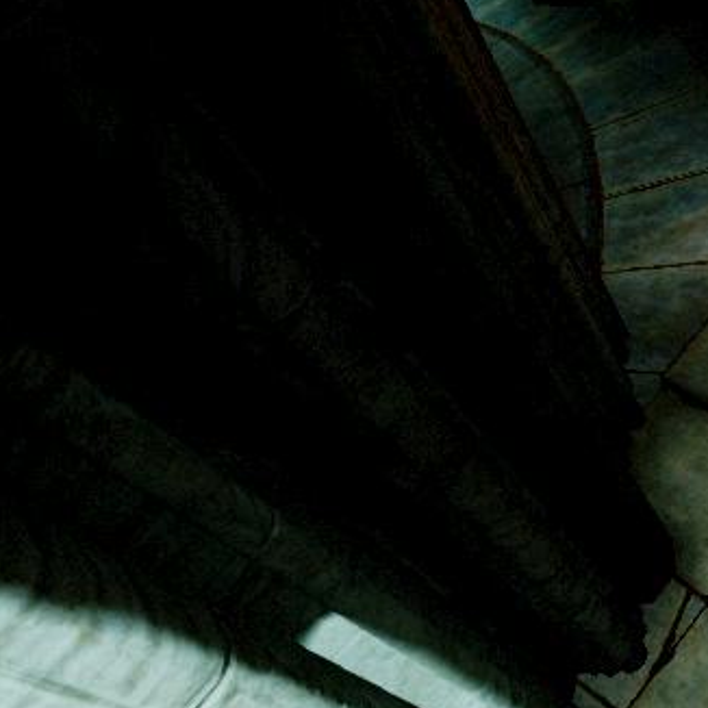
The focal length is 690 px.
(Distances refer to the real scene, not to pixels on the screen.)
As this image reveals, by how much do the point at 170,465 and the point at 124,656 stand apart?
1.02ft

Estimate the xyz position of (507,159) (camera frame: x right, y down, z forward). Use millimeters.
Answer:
(570, -733, 2471)

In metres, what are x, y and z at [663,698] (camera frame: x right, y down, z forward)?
(1.32, 1.41, 3.11)

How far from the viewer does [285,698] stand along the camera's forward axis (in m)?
1.54

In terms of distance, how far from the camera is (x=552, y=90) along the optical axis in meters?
5.84

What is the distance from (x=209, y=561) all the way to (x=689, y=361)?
9.88 ft

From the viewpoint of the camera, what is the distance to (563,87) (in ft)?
18.9

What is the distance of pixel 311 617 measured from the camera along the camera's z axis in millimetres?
1765

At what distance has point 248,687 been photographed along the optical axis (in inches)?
57.4

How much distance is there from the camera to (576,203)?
16.2ft

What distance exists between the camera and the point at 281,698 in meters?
1.53

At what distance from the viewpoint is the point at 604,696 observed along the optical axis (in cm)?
325

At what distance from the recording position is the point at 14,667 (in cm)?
114

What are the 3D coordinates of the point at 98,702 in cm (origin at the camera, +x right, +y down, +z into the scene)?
(-42, 56, 126)
